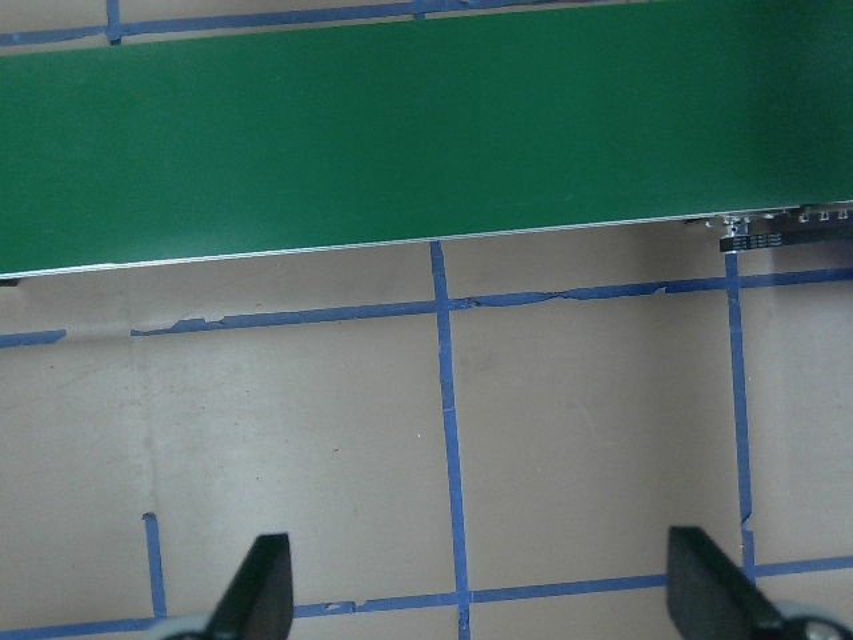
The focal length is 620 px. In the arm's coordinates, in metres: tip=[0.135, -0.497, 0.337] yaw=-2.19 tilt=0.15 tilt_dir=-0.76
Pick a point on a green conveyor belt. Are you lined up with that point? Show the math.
Green conveyor belt: pixel (399, 134)
Spot straight below the gripper: (437, 408)
Error right in the image: about -0.024 m
Error up in the image: about 0.197 m
Image right, in the arm's axes = (cos(yaw), sin(yaw)) = (cos(-2.19), sin(-2.19)) = (-0.580, -0.814)
Image up, in the arm's axes = (-sin(yaw), cos(yaw)) = (0.814, -0.580)
Move = error right * image right + error up * image up = -0.024 * (-0.580, -0.814) + 0.197 * (0.814, -0.580) = (0.174, -0.095) m
New position = tip + move = (0.135, -0.497) + (0.174, -0.095) = (0.309, -0.592) m
Length of the move = sqrt(0.174^2 + (-0.095)^2) = 0.198 m
Lined up (within 0.02 m)? 0.198 >= 0.02, so no
